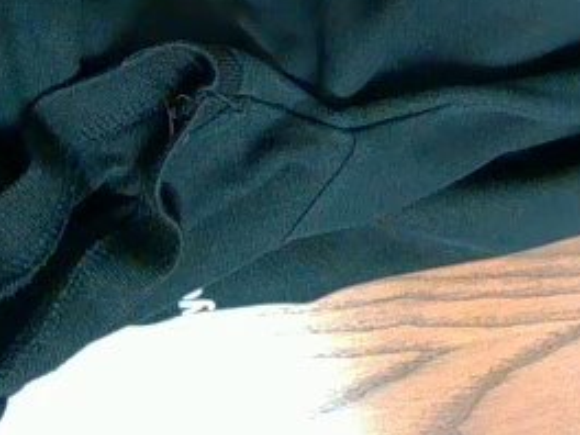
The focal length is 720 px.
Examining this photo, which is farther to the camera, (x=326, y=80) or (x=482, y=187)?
(x=482, y=187)

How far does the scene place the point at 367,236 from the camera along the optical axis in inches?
10.06

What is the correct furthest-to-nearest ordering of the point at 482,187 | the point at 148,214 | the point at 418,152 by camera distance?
the point at 482,187 → the point at 418,152 → the point at 148,214

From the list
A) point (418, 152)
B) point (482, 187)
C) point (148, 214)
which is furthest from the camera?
point (482, 187)

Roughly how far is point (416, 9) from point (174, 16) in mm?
75

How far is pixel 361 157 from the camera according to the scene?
222 millimetres

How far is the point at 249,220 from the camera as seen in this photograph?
22.3 centimetres

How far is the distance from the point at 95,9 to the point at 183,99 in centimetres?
4.0

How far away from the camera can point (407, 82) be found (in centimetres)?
22.7

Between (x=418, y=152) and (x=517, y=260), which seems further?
(x=517, y=260)

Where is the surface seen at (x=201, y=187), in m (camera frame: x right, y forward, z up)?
(-0.026, 0.217, 0.009)

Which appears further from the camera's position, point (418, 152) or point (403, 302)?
point (403, 302)

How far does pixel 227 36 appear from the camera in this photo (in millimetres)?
220

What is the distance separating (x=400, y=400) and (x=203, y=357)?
0.085 m

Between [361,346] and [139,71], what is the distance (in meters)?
0.142

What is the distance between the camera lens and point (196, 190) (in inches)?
8.52

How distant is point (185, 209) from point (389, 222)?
75mm

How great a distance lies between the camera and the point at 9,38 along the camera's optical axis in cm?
18.4

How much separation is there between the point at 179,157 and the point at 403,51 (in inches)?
3.05

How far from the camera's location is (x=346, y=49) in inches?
8.50

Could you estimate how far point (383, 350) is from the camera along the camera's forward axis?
28.4 cm

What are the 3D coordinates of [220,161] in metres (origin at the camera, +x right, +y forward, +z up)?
(-0.020, 0.215, 0.017)

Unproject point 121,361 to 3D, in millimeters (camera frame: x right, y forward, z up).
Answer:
(-58, 255, -50)
